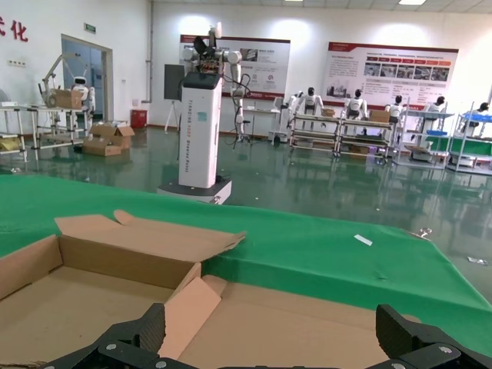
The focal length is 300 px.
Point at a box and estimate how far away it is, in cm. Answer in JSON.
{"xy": [378, 115], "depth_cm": 562.1}
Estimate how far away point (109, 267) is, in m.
0.478
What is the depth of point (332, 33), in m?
6.023
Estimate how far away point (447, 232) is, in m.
2.810
